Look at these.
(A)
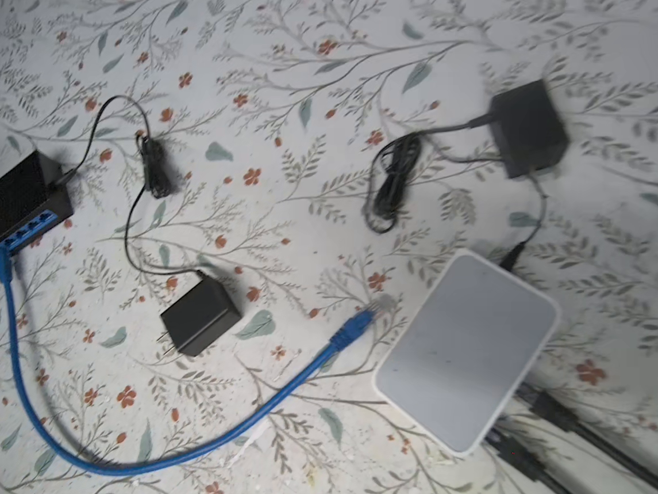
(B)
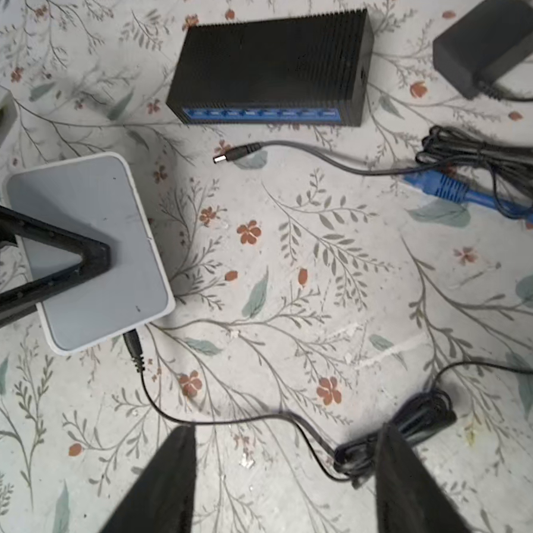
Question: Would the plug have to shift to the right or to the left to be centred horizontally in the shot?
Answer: left

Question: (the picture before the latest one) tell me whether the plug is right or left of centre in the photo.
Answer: left

